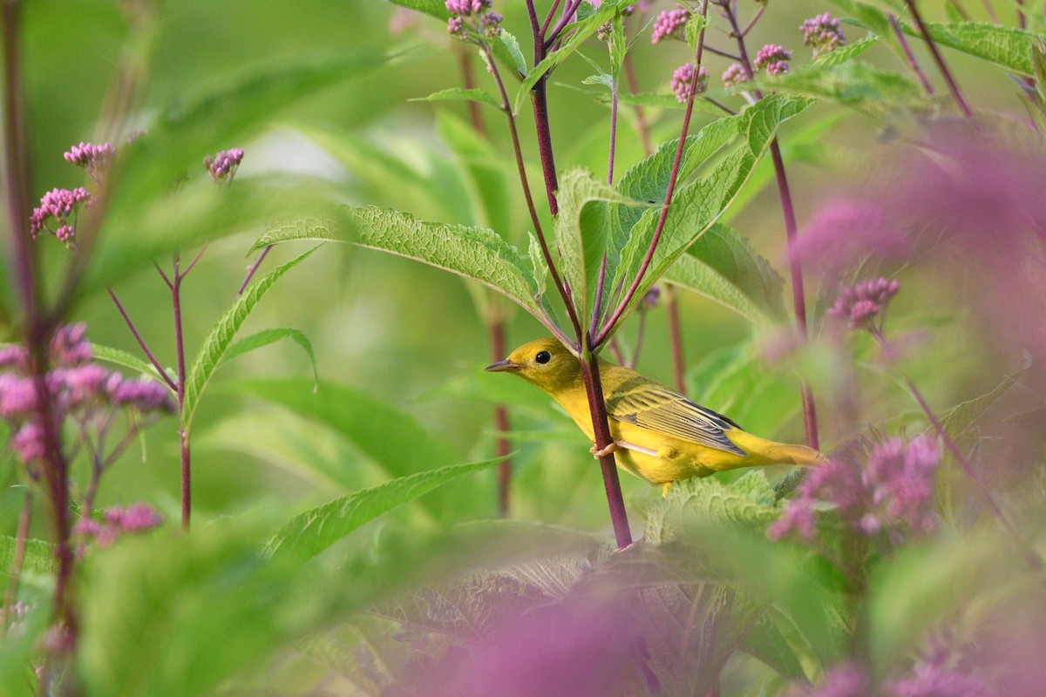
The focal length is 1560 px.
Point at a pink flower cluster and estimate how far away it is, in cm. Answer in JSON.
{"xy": [870, 492], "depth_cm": 50.0}
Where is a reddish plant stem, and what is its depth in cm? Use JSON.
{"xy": [533, 210], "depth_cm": 54.3}
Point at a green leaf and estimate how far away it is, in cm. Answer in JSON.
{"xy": [360, 510], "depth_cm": 56.0}
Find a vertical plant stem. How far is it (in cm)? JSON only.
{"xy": [181, 392], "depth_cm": 63.0}
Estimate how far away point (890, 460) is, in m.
0.498
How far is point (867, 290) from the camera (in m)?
0.607
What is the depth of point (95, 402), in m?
0.615
